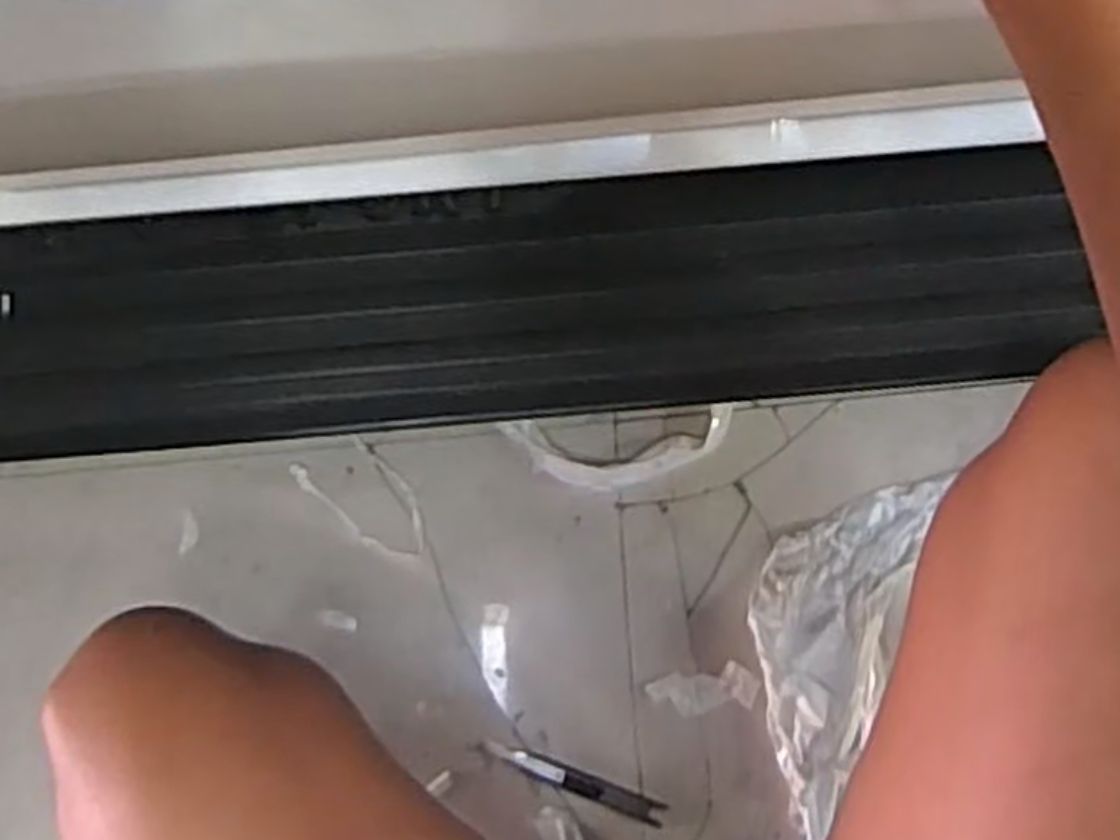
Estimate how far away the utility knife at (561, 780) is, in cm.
87.8
